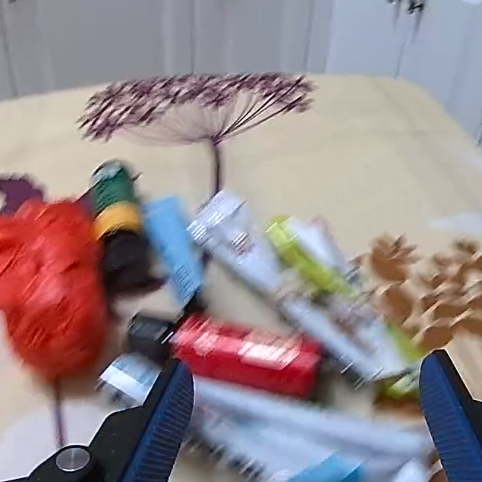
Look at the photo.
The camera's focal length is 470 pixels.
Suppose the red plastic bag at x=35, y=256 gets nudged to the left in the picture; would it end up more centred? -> no
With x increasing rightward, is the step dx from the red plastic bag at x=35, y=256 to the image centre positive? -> yes
